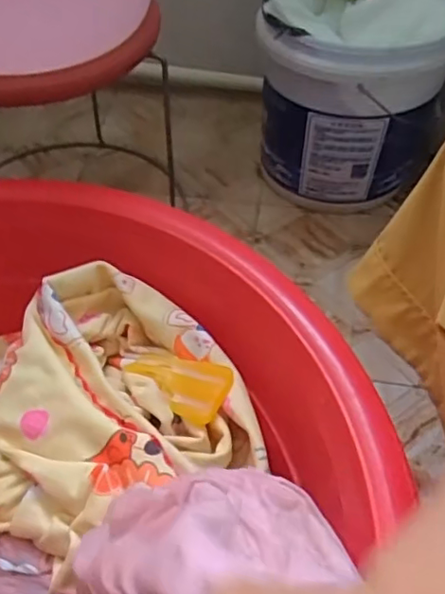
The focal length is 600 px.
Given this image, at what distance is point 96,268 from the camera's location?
57.7 cm

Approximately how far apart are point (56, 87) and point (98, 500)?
0.40m

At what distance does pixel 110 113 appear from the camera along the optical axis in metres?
1.05

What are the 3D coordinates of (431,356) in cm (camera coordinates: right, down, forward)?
(15.7, 4.5, 47.6)

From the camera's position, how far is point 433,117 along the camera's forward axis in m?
0.85

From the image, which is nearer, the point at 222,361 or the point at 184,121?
the point at 222,361

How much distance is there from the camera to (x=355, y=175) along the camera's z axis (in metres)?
0.85

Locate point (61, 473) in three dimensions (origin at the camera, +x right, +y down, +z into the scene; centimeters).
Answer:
(-13.2, 14.5, 47.4)

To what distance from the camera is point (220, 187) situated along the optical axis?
951mm

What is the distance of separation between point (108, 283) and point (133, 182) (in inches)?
15.86

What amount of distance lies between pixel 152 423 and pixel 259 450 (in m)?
0.10

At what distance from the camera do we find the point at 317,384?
0.49m

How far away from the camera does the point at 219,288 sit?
1.850ft

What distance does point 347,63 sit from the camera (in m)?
0.72

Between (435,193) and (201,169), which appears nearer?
(435,193)

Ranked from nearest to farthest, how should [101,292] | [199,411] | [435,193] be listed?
[435,193] < [199,411] < [101,292]

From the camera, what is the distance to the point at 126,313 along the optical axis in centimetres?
59.4

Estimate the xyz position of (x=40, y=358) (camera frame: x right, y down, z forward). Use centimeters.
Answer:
(-16.6, 5.6, 52.6)

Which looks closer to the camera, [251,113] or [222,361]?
[222,361]

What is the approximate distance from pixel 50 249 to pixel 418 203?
364 mm

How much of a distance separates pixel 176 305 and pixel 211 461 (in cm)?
16.6

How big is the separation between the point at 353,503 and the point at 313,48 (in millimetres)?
529

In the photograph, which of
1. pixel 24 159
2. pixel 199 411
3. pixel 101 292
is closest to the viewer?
pixel 199 411
